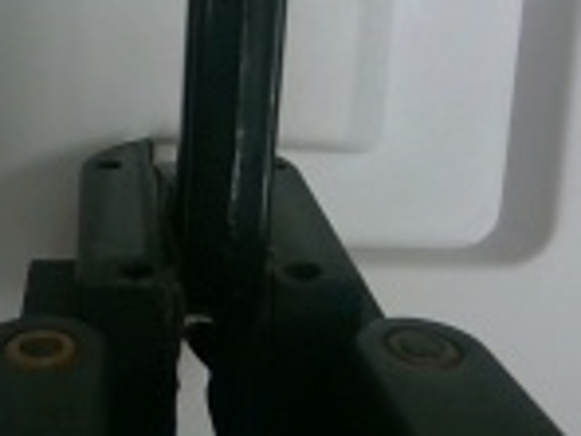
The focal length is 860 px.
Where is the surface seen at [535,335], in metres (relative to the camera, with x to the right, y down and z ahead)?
(0.035, 0.017, 0.136)

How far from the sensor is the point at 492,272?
132mm

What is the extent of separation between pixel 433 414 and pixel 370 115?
62 mm

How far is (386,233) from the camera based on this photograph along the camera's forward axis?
0.422ft

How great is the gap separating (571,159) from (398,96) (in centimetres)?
2.7

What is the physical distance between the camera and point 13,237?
0.353 ft

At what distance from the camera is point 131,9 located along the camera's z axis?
0.356ft

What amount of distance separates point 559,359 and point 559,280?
1.2 centimetres

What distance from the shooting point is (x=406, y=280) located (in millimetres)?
128

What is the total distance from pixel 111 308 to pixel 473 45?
7.5 cm

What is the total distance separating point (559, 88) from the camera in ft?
0.43

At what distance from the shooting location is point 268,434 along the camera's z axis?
0.08 m

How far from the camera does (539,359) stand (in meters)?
0.14

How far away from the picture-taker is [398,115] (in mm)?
126

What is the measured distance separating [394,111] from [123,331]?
0.06 metres

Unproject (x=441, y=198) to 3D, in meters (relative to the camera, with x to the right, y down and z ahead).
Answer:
(0.021, -0.003, 0.131)

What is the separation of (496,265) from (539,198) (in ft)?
0.04

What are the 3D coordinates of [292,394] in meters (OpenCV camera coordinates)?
(0.000, 0.016, 0.079)
